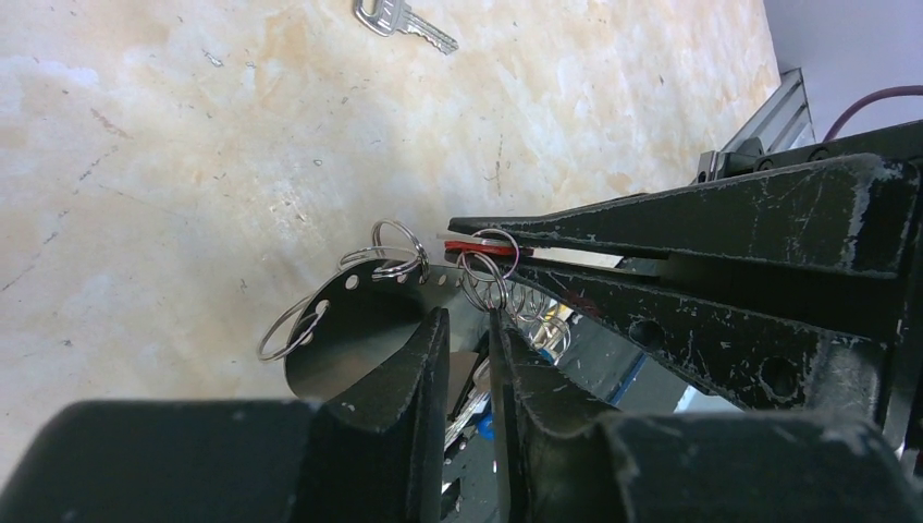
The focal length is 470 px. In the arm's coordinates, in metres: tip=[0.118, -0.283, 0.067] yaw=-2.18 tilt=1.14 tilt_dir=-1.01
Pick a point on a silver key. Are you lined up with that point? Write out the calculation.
Silver key: pixel (415, 26)
Spot straight below the gripper: (469, 322)
Gap right in the image ≈ 0.010 m (measured parallel to the ground, though from here the point appears left of the landing spot)
Gap up in the image ≈ 0.130 m
Image right, in the arm's axes = (cos(yaw), sin(yaw)) = (cos(-2.18), sin(-2.18)) = (-0.572, -0.820)
Image up, in the arm's axes = (-sin(yaw), cos(yaw)) = (0.820, -0.572)
Move = gap right × image right + gap up × image up = 0.010 × (-0.572, -0.820) + 0.130 × (0.820, -0.572) = (0.101, -0.083) m
Goal = tip + move = (0.118, -0.283) + (0.101, -0.083) = (0.219, -0.366) m
Length of the move = √(0.101² + (-0.083)²) = 0.131 m
Lined up (within 0.02 m)? 0.131 ≥ 0.02, so no
